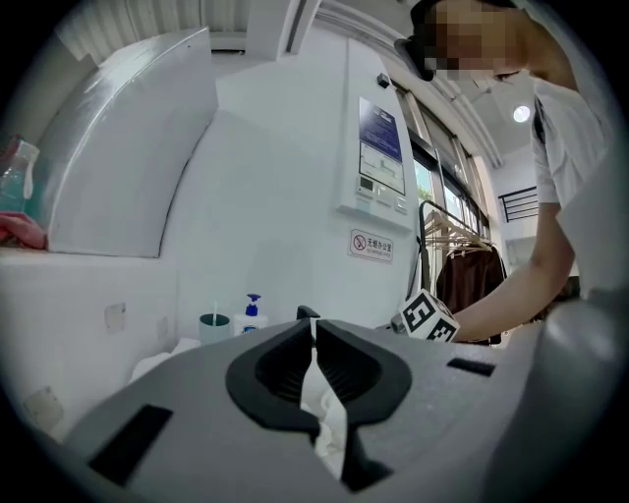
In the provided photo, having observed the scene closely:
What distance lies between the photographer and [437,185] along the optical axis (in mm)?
1448

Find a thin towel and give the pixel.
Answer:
[328,431]

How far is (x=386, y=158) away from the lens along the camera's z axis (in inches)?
26.81

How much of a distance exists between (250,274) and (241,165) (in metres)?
0.402

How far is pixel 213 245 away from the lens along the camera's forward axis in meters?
0.433

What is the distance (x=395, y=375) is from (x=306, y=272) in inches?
19.44

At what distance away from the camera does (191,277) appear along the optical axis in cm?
39.7

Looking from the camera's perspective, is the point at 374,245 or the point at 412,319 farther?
the point at 374,245

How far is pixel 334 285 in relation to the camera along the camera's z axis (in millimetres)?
562

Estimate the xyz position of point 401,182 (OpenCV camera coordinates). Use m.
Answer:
(0.482, -0.357, 0.695)

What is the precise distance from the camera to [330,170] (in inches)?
23.74

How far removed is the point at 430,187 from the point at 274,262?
2122 mm

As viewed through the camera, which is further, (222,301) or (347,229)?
(347,229)

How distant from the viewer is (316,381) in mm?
325

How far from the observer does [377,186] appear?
629 millimetres

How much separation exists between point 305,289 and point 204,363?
1.605ft

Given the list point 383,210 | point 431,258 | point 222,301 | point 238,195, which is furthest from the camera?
point 431,258

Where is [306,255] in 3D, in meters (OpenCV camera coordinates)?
(-0.024, 0.030, 0.535)
